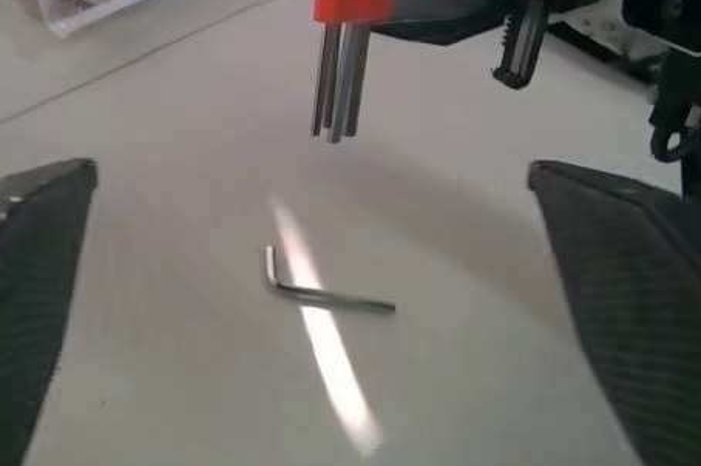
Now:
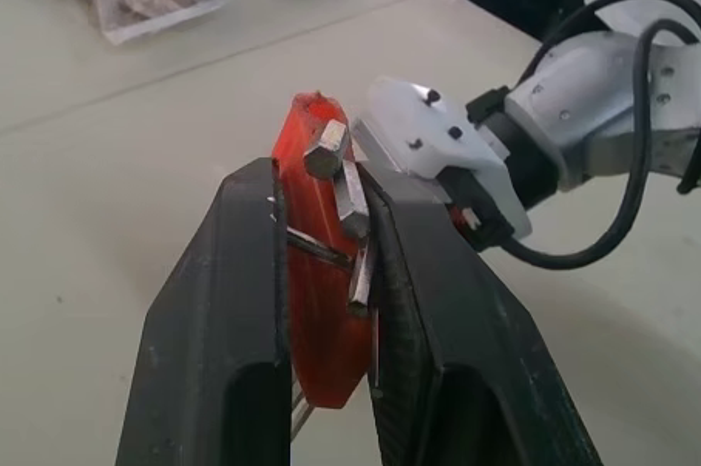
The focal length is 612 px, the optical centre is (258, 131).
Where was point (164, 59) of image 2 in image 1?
[114, 48]
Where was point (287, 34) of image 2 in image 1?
[237, 9]
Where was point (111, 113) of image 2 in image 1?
[67, 114]
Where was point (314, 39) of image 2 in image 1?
[264, 12]
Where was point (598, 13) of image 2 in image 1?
moved
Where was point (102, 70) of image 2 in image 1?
[49, 66]
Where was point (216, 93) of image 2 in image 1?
[174, 80]
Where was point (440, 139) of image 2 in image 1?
moved
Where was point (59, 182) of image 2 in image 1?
hidden
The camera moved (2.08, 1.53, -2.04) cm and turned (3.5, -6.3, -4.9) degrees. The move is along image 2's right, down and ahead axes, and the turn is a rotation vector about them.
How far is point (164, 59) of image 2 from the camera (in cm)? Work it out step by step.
In image 1: (114, 48)
Lens distortion: small
Without the rotation = (114, 48) rotated by (-3.5, 6.3, 4.9) degrees = (190, 78)
Disparity in x = 190 - 164 = 26 px
Pixels from centre = 190 - 258 = -68 px
Depth = (focal length * move right - pixels from centre * move ahead) / disparity = (612 * 2.08 - (-68) * (-2.04)) / 26 = (1272.96 - 138.72) / 26 = 1134.24 / 26 = 43.6 cm
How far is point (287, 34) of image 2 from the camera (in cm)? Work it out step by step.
In image 1: (237, 9)
Lens distortion: small
Without the rotation = (237, 9) rotated by (-3.5, 6.3, 4.9) degrees = (313, 49)
Disparity in x = 313 - 287 = 26 px
Pixels from centre = 313 - 258 = 55 px
Depth = (focal length * move right - pixels from centre * move ahead) / disparity = (612 * 2.08 - 55 * (-2.04)) / 26 = (1272.96 - (-112.2)) / 26 = 1385.16 / 26 = 53.3 cm
